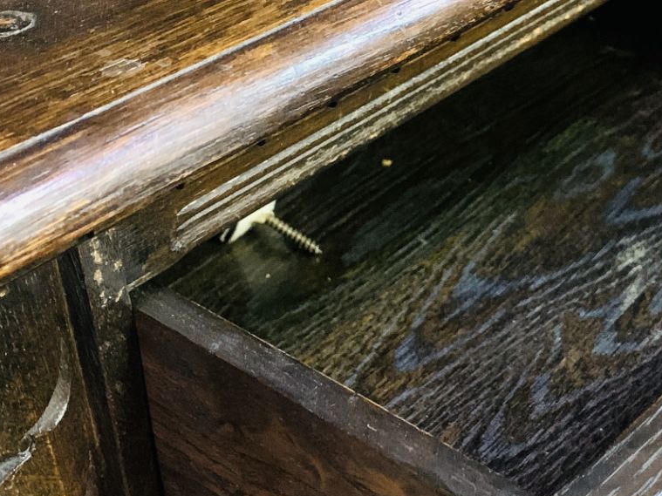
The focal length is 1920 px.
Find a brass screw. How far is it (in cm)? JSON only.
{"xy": [274, 226], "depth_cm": 70.3}
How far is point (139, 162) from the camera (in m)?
0.450
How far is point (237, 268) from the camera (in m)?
0.684
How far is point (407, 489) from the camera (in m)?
0.477
